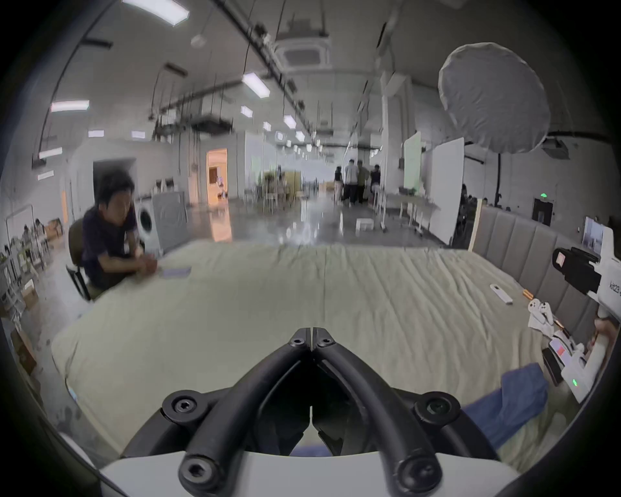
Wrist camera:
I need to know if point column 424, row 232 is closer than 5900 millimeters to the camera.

yes

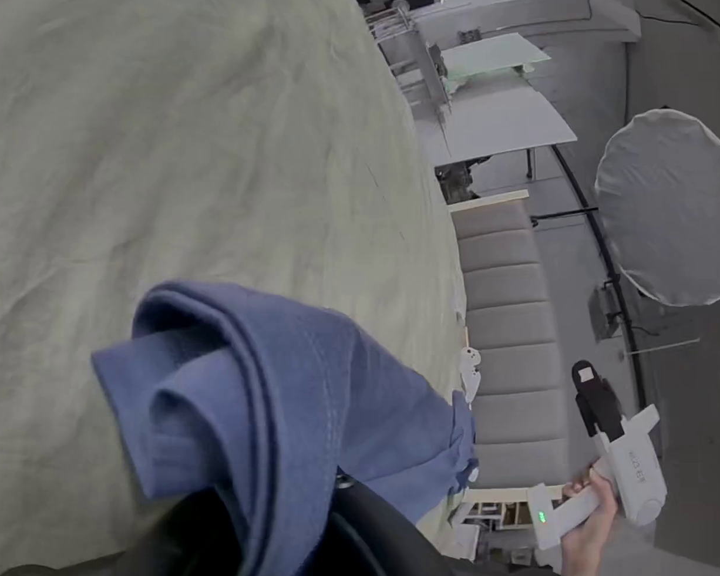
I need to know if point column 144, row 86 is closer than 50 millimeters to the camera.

no

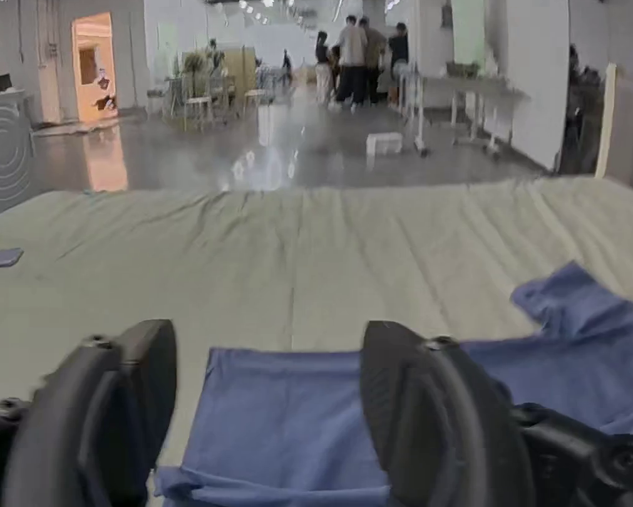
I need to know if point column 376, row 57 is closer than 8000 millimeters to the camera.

yes

